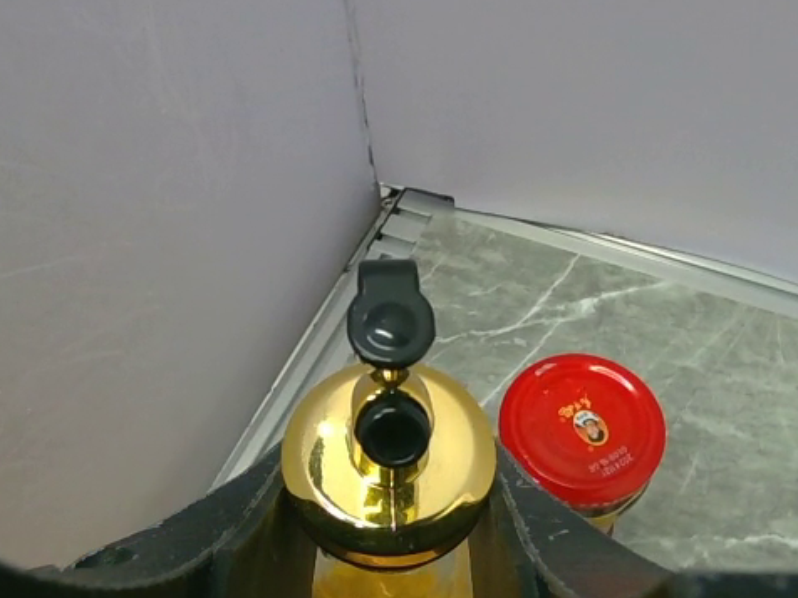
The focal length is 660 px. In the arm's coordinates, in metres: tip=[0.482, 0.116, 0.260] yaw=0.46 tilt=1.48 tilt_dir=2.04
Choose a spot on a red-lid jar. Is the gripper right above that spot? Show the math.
Red-lid jar: pixel (582, 422)
Where the gripper would land: (399, 442)
Error right in the picture ≈ 0.063 m
Error up in the picture ≈ 0.060 m
Picture right, in the arm's axes = (cos(yaw), sin(yaw)) = (cos(0.46), sin(0.46)) = (0.896, 0.444)
Picture up, in the arm's axes = (-sin(yaw), cos(yaw)) = (-0.444, 0.896)
Move = error right · picture right + error up · picture up = 0.063 · (0.896, 0.444) + 0.060 · (-0.444, 0.896) = (0.030, 0.082) m
Goal = tip + move = (0.482, 0.116) + (0.030, 0.082) = (0.512, 0.198) m
Length of the move = √(0.030² + 0.082²) = 0.087 m
Lined up (within 0.02 m)? 0.087 ≥ 0.02, so no
